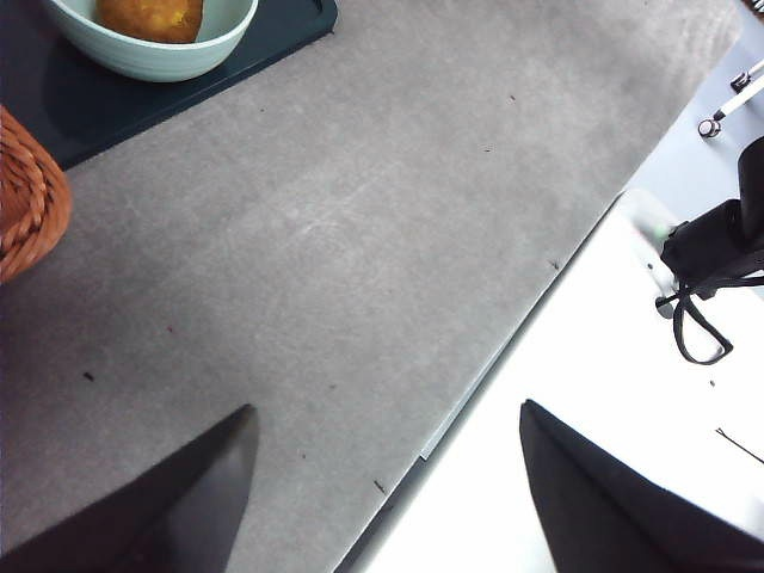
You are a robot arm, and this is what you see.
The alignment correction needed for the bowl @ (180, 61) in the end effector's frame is eleven centimetres left and eight centimetres up.
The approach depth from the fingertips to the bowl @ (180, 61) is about twenty-one centimetres.
